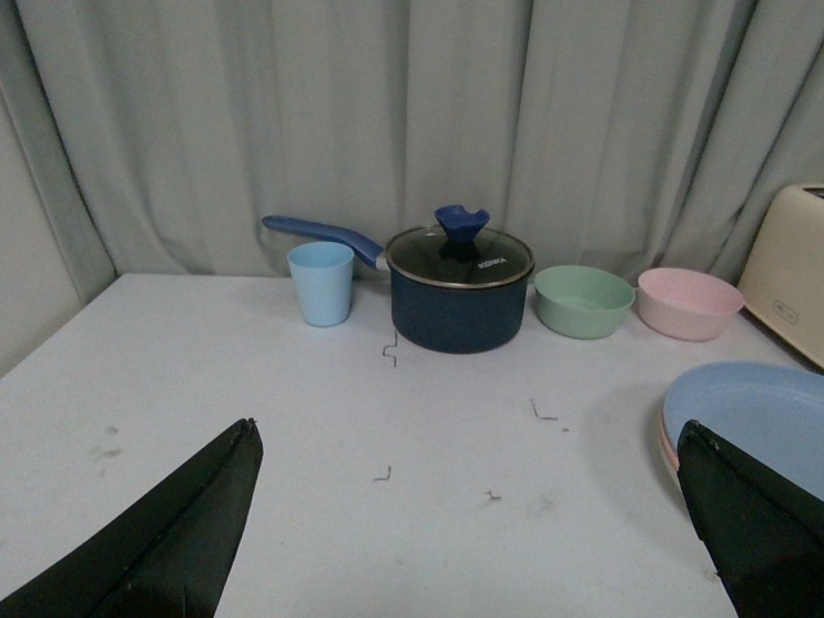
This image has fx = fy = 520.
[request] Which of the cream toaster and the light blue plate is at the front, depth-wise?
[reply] The light blue plate
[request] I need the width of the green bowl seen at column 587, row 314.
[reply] About 11.3 cm
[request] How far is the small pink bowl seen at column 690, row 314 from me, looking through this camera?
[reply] About 58.6 cm
